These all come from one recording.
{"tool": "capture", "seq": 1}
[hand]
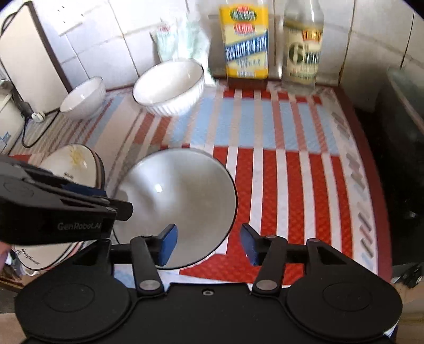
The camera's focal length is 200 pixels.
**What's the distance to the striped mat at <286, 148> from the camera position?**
About 25.0 cm.

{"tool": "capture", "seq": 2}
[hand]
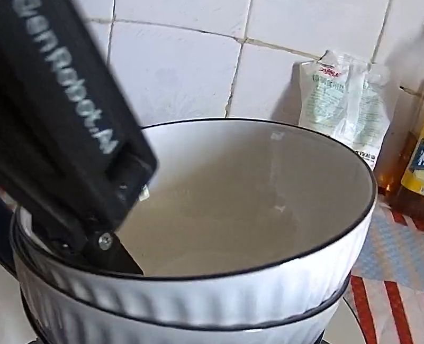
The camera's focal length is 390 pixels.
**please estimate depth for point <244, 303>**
Close to 7.5 cm.

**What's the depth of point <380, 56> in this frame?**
41.8 cm.

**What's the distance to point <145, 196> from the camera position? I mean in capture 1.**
It's about 18.3 cm away.

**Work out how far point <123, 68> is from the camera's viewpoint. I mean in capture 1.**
Approximately 37.3 cm.

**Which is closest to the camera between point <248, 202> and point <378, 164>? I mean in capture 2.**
I'd say point <248, 202>.

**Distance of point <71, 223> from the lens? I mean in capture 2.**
Its depth is about 8.0 cm.

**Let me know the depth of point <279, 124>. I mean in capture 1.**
The depth is 27.3 cm.

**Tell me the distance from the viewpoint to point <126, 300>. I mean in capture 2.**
7.8 cm from the camera.

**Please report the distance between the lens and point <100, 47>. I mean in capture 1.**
That's 31.5 cm.

